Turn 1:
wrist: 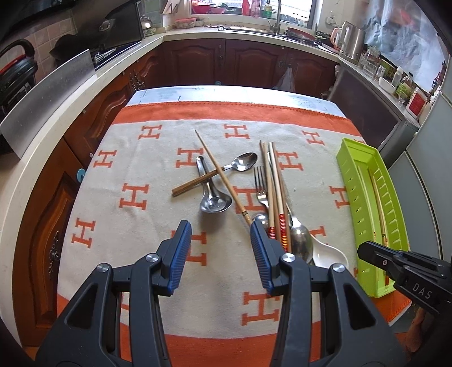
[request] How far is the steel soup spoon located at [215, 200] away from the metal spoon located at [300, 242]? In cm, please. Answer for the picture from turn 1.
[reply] 13.2
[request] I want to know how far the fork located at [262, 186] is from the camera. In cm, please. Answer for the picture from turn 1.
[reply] 26.3
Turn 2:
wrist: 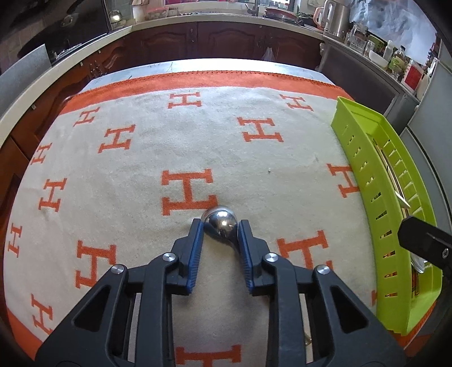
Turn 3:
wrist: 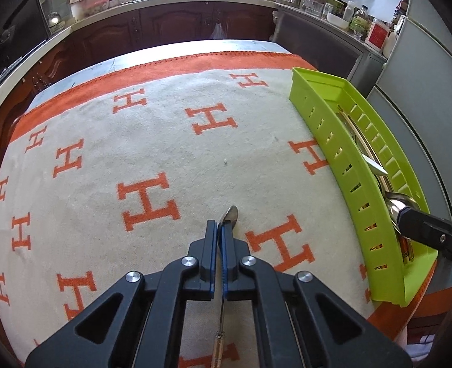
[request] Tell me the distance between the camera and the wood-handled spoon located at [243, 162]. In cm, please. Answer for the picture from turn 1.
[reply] 28.2
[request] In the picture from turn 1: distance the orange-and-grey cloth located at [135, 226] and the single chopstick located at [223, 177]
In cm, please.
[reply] 14.4
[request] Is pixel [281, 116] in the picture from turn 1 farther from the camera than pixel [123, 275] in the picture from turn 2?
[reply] yep
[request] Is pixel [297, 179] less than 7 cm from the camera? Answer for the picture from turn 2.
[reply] nope
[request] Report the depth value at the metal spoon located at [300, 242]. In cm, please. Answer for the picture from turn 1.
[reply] 20.1
